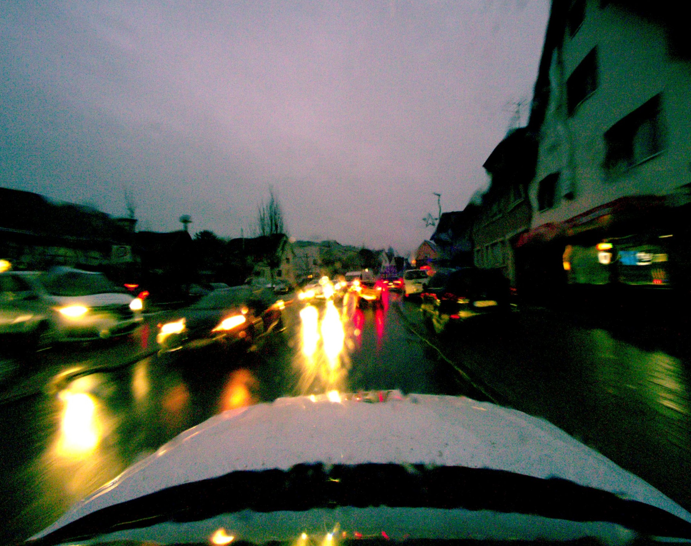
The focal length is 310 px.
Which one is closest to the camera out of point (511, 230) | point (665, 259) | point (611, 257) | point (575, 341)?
point (575, 341)

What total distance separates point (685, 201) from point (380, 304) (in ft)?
42.6

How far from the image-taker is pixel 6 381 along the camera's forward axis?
5662 mm

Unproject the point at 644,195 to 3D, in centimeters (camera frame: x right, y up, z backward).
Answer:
(714, 183, -694)

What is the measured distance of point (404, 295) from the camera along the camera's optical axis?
19265 millimetres

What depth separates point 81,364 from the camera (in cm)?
663

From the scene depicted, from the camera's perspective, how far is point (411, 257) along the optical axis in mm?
35102

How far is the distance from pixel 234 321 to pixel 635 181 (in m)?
10.1

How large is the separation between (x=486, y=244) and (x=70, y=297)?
70.7ft

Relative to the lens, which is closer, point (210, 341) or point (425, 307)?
point (210, 341)

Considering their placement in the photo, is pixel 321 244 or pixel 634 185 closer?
pixel 634 185

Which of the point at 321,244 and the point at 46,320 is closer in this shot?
the point at 46,320

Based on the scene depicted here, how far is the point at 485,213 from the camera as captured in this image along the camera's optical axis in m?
21.6

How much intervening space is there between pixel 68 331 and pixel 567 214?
14.9 meters

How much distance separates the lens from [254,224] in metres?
21.9

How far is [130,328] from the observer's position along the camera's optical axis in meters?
8.47

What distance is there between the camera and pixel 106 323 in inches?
316

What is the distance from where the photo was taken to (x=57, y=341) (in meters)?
7.63

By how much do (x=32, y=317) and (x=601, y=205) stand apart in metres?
14.0

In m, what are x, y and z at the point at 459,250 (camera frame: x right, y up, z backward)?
(11.46, 2.24, -30.15)

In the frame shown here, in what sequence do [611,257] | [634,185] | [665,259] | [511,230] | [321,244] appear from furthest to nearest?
[321,244] > [511,230] > [611,257] > [634,185] > [665,259]

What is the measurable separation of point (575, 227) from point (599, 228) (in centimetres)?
69

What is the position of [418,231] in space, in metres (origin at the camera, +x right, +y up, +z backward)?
(8.40, 4.70, -34.70)
